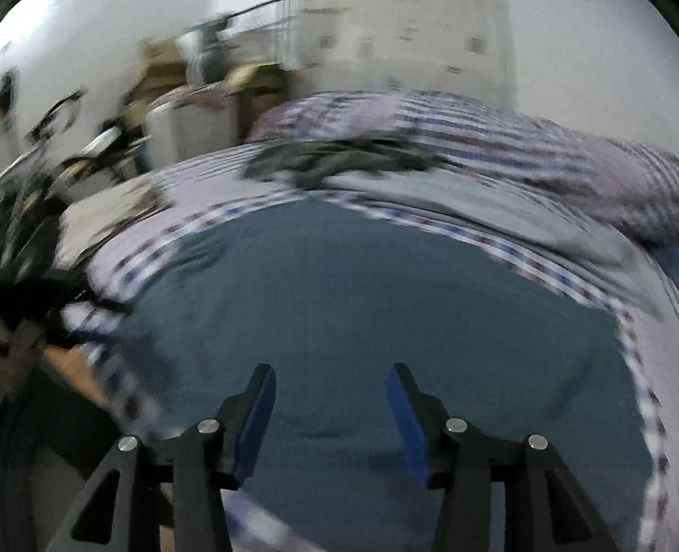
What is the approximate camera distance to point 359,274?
0.278 metres

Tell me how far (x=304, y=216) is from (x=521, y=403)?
326mm

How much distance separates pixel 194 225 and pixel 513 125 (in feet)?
3.043

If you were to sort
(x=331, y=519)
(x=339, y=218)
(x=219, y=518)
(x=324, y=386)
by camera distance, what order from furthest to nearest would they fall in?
(x=339, y=218)
(x=324, y=386)
(x=331, y=519)
(x=219, y=518)

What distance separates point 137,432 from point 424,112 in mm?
1021

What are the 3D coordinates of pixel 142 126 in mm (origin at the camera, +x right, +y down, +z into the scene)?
(-1133, -898, 1204)

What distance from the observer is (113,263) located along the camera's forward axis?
33.1cm

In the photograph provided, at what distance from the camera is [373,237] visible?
336 millimetres

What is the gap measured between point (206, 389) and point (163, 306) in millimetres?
120

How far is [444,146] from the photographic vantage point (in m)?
0.794

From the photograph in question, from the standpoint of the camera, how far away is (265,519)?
0.375 feet

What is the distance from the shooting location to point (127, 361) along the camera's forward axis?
22.4cm

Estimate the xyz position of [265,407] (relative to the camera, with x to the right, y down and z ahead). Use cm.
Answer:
(-2.5, 4.3, 8.6)

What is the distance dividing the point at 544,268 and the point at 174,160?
1453 mm

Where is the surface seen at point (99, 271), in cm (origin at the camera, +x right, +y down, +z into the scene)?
(-36.6, -1.4, 32.5)

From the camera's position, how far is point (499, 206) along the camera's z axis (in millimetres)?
507

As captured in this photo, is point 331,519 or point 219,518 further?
point 331,519

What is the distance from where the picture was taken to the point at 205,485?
1.79 inches

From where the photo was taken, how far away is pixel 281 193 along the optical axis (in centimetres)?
54.1

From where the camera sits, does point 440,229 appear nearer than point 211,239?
No

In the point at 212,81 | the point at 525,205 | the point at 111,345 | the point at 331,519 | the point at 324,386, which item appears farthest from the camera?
the point at 212,81

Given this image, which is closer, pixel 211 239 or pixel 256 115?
pixel 211 239

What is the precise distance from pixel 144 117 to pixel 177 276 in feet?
5.124
